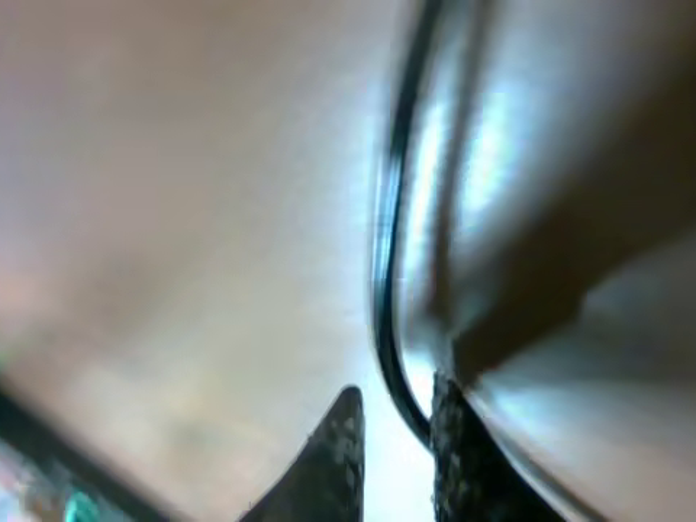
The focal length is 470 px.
Query: Camera distance of the spot at pixel (x=502, y=435)? Answer in a sentence.
Result: The depth is 10.0 cm.
Query: Identify the one closer to the camera: the spot at pixel (x=179, y=110) or the spot at pixel (x=659, y=118). Answer in a sentence.
Result: The spot at pixel (x=659, y=118) is nearer.
Query: Work out how far the spot at pixel (x=660, y=293) is from the camera's viewpoint. Answer in a sentence.
Result: I'd say 6.3 cm.
Query: In this picture, how far from the camera is the spot at pixel (x=515, y=166)? Tell me briefly.
Result: About 6.5 cm from the camera.
Query: Taking 13 cm as the threshold, is the spot at pixel (x=537, y=105) beyond it from the camera?
Result: no
Query: Range to the spot at pixel (x=332, y=179)? Tell me briefly.
Result: About 8.5 cm from the camera.
Query: what is distance between the spot at pixel (x=502, y=435) and the spot at pixel (x=537, y=105)
Tell me briefly.
Result: Looks like 7.2 cm.
Query: How far is the spot at pixel (x=515, y=166) located from the spot at pixel (x=179, y=110)? Tell me briefly.
Result: About 6.7 cm, straight-line.
